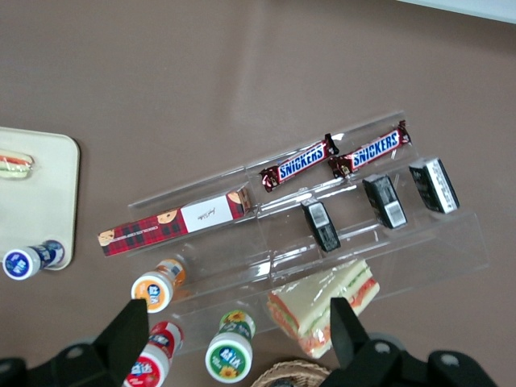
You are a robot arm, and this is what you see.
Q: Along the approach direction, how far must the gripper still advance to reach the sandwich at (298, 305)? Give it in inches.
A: About 7.6 inches
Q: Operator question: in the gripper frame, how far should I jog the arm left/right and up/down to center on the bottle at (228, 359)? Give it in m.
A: Left 0.030 meters / down 0.166 meters
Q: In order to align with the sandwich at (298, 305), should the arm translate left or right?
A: Right
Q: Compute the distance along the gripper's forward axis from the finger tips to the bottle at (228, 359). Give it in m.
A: About 0.188 meters
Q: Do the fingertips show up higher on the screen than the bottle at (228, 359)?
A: Yes
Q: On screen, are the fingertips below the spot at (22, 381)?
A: No
